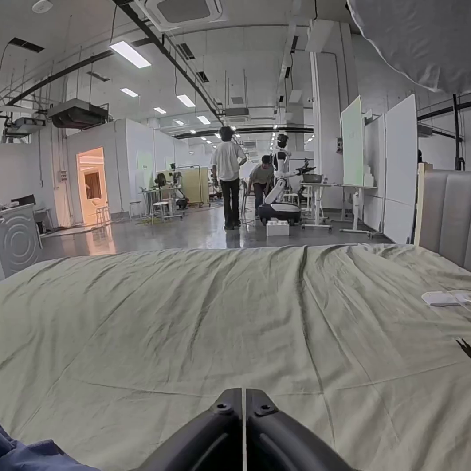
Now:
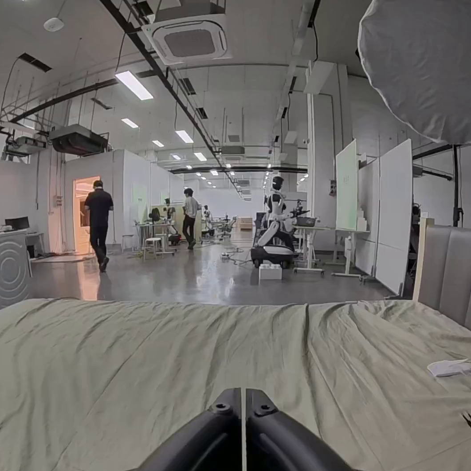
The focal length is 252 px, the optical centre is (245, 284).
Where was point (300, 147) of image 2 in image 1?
[305, 106]
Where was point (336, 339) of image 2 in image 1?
[332, 272]
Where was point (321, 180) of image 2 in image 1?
[327, 138]
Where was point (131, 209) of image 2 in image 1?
[136, 177]
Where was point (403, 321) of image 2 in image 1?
[401, 260]
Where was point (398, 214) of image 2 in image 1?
[405, 170]
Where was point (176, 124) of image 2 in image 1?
[177, 89]
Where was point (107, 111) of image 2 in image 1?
[104, 82]
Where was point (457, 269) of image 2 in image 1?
[455, 211]
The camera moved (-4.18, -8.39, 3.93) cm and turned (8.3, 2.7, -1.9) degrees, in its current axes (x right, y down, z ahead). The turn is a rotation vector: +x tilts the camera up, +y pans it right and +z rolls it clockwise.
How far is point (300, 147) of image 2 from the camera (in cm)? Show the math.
Same point in image 1: (305, 106)
Lens distortion: too large to triangulate
Depth by eye ≈ 665.9 cm
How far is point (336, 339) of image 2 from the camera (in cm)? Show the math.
Same point in image 1: (332, 272)
Lens distortion: too large to triangulate
Depth by eye ≈ 68.5 cm
